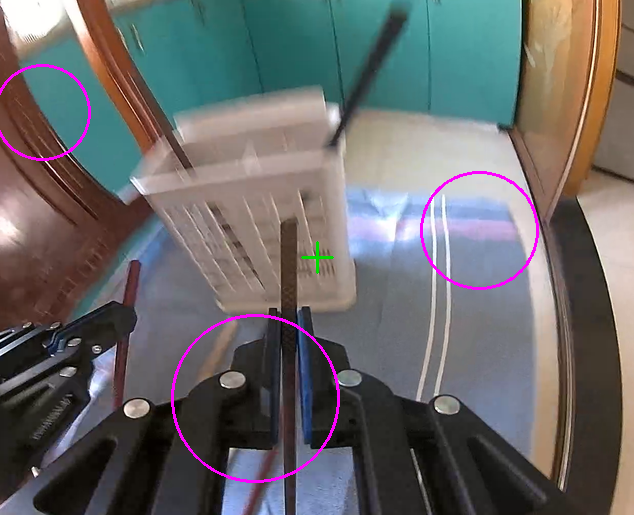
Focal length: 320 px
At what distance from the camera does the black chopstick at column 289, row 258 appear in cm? 13.6cm.
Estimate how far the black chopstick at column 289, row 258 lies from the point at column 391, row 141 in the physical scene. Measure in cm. 122.6cm.
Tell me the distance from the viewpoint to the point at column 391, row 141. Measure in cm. 121.9cm.
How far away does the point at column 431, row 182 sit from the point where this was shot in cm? 103.2cm.
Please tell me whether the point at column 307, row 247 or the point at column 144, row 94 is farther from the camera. The point at column 144, row 94.
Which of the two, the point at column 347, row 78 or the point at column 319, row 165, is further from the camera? The point at column 347, row 78.
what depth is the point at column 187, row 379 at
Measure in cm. 24.8cm.
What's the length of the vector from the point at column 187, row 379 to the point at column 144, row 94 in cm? 29.0cm.
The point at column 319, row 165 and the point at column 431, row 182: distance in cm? 96.8cm.
